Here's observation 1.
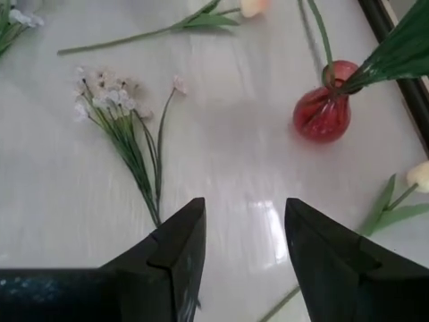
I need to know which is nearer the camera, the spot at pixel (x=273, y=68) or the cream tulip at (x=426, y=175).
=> cream tulip at (x=426, y=175)
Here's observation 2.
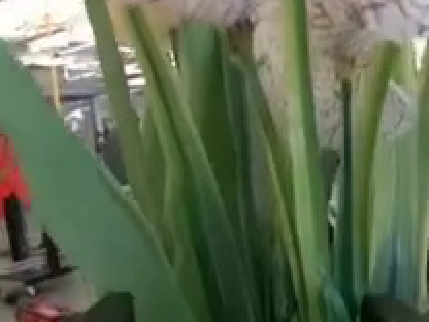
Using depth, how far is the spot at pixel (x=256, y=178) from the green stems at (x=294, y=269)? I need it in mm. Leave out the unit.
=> 17
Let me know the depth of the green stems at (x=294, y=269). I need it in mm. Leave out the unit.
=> 111
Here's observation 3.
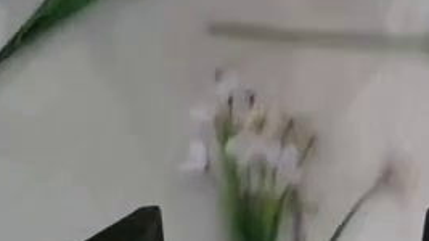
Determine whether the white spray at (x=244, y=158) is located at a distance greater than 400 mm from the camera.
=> no
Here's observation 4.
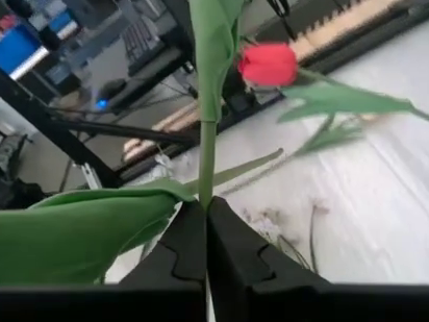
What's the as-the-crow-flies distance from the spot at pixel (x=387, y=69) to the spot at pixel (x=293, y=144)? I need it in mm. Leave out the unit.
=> 202
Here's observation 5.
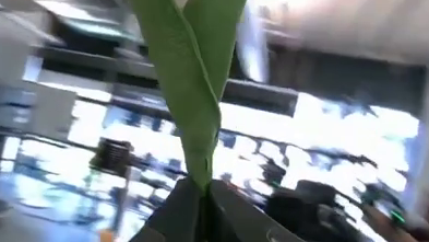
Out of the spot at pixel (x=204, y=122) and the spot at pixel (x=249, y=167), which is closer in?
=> spot at pixel (x=204, y=122)
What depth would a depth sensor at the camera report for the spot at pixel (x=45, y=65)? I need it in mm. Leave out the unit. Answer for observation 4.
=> 2800
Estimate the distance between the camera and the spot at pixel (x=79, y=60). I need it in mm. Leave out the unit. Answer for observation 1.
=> 445
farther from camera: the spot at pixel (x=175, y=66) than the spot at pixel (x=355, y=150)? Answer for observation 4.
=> yes
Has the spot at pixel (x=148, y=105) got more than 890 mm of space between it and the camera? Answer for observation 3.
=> no
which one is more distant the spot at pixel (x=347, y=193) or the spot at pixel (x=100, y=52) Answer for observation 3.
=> spot at pixel (x=100, y=52)
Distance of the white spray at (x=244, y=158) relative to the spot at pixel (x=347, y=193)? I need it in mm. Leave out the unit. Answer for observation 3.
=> 78
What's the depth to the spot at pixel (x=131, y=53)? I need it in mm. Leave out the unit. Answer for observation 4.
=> 1115
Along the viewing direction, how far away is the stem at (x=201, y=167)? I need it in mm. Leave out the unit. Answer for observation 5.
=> 101
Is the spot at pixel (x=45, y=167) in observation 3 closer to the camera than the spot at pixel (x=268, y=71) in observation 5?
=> yes
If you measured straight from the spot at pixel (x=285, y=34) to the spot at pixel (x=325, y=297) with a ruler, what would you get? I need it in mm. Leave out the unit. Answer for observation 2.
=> 43
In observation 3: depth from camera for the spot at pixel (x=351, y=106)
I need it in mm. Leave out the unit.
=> 379
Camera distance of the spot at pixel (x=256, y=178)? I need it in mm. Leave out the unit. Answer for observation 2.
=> 114
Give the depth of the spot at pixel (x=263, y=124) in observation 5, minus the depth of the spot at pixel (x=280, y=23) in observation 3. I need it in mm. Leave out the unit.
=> 4478
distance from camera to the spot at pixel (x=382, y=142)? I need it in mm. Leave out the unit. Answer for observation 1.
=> 368
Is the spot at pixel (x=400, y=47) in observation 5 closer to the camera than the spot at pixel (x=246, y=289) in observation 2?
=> no
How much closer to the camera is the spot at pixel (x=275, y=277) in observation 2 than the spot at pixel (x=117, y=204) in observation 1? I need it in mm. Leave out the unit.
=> 243
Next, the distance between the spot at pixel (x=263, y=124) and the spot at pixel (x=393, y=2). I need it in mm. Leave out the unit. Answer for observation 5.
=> 2012
